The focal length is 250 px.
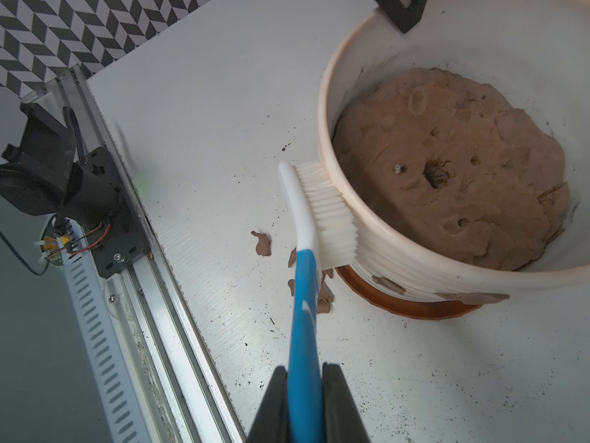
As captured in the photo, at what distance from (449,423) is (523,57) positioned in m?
0.302

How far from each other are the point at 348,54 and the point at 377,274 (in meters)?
0.151

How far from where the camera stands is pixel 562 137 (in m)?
0.196

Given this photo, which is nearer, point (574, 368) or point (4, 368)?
point (574, 368)

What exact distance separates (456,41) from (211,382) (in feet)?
1.250

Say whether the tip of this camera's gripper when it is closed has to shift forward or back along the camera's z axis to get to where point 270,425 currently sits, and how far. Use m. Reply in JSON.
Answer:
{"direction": "back", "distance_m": 0.033}

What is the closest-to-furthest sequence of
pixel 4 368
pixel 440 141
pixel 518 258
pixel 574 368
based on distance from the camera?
1. pixel 518 258
2. pixel 440 141
3. pixel 574 368
4. pixel 4 368

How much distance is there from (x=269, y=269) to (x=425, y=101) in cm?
22.0

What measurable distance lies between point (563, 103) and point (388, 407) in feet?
0.922

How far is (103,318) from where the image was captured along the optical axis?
297mm

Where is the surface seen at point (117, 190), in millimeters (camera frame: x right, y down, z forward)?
(-249, -40, 338)

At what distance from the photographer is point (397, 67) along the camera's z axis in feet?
0.723

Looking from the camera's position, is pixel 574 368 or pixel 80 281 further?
pixel 80 281

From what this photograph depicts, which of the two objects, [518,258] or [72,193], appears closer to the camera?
[518,258]

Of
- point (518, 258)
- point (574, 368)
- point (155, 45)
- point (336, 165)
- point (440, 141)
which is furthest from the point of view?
point (155, 45)

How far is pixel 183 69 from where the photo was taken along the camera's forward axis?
1.370 ft

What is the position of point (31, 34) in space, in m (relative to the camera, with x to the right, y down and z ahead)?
(-0.428, -0.282, 0.391)

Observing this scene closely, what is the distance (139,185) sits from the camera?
1.157 feet

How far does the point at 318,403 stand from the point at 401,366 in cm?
23.7

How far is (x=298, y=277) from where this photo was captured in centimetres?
10.1

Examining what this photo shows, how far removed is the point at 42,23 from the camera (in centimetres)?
38.9

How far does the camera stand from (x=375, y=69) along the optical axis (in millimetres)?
212

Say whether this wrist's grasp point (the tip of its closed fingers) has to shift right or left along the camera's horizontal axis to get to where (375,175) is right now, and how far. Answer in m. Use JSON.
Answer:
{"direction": "right", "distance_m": 0.058}

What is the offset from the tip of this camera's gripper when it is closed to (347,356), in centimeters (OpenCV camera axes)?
(5.5, 8.1, 17.1)

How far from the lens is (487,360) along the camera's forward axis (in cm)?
25.3

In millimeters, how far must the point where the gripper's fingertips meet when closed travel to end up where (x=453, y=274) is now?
85

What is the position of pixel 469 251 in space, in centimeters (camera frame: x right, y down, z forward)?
(11.6, 1.9, 16.9)
